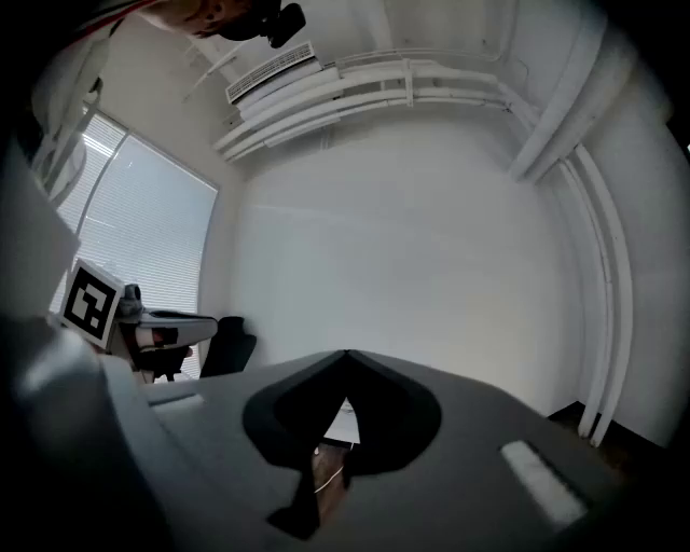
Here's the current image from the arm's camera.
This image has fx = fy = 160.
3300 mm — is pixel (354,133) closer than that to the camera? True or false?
true
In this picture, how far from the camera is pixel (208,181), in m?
Pixel (208,181) is at a depth of 1.244 m.
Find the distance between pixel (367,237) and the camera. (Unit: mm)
From the lens, pixel (367,237) is about 1071 mm away.
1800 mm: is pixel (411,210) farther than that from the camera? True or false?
false
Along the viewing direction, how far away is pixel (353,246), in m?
Seen from the camera, pixel (353,246) lies at a depth of 1.089 m.
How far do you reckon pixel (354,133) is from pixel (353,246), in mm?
Measured point to point, pixel (354,133) and pixel (353,246) are 1259 mm apart.
